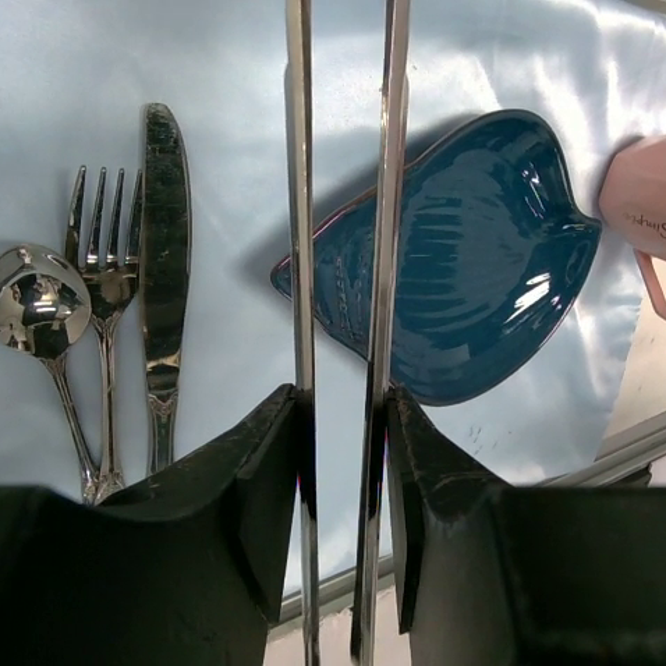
If I widen the canvas only on the side where the spoon located at column 34, row 296 lies relative to the gripper, do I extend the right or left edge?
Answer: Left.
If you cut the photo in half but wanted to keep the part of the shell-shaped blue plate located at column 499, row 244, which half would you keep, left or right?
Answer: Right.
Want the spoon located at column 34, row 296 farther from the image centre? Push it from which side, left or right?
Answer: Right.
